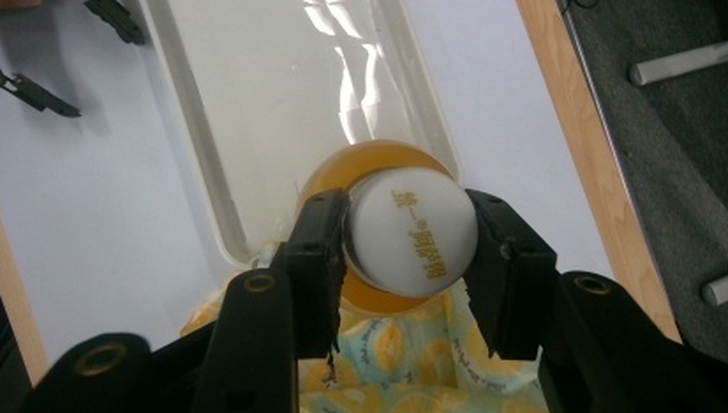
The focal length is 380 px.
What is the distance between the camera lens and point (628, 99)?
119.9 centimetres

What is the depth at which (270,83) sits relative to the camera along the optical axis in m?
0.33

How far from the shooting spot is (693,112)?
1.25 m

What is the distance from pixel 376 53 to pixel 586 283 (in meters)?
0.33

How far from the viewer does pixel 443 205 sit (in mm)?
94

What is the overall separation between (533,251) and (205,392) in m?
0.06

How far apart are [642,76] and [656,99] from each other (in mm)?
114

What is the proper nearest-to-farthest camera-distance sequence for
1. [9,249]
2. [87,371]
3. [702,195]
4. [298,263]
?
[87,371] < [298,263] < [9,249] < [702,195]

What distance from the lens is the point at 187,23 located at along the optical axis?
323mm

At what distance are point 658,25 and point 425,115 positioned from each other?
1385 millimetres

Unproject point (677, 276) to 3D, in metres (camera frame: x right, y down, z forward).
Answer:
(0.969, 0.215, 1.174)

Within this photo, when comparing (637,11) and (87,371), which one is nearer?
(87,371)

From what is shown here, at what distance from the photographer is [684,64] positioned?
1.19 meters

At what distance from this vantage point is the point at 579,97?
0.44 meters

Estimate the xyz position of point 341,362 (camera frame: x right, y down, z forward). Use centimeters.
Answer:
(-1.9, 13.1, 32.2)

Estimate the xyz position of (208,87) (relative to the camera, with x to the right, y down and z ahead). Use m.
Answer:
(-0.131, -0.101, 0.323)

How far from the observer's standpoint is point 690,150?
1.24 metres

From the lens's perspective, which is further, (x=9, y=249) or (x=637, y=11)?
(x=637, y=11)

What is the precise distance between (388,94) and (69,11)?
27.0 centimetres

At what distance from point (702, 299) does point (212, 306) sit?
1476 millimetres

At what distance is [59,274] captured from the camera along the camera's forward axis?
0.29 m

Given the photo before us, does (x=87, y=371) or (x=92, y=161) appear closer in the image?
(x=87, y=371)

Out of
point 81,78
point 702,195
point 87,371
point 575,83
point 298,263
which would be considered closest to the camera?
point 87,371
